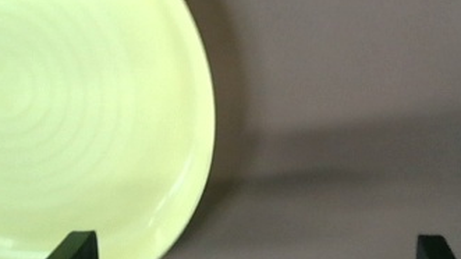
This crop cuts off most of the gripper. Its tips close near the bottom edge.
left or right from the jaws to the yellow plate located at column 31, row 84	left
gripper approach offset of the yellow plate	4.7 centimetres
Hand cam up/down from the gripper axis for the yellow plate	up
